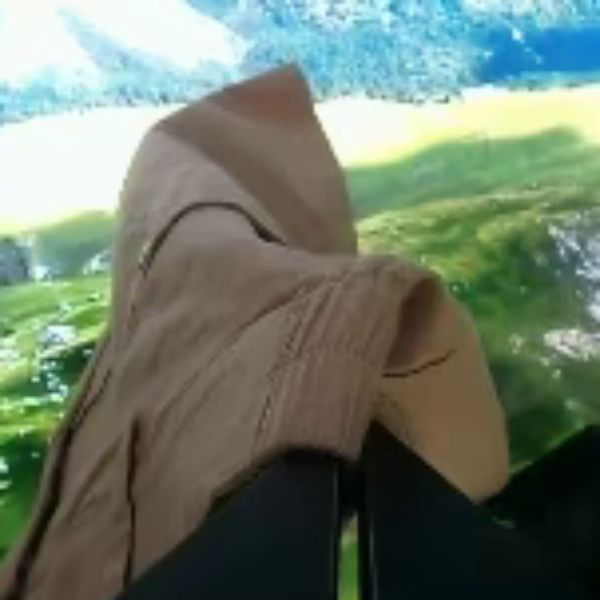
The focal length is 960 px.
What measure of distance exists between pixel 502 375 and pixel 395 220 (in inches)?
4.70

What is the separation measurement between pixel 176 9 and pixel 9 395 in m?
0.252

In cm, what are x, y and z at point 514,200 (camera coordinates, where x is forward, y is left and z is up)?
(62.7, -14.2, 6.6)

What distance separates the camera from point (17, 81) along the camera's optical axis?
0.555 metres

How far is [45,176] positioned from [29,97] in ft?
0.159

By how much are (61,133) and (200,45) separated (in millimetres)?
102

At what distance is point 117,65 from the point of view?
1.875 ft

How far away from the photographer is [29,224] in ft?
1.783

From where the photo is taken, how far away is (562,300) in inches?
24.54

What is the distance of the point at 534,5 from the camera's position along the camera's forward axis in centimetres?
65.2

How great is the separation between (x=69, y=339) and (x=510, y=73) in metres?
0.339

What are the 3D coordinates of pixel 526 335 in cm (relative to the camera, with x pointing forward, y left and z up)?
(61.3, -14.6, -2.3)

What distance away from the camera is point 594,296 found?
24.80 inches

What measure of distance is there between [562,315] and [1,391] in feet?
1.148

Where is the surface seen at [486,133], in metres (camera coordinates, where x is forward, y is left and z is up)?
(0.629, -0.124, 0.111)

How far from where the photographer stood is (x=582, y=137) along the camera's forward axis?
2.123 ft

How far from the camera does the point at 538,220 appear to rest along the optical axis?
629 mm

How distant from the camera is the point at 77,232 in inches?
21.63
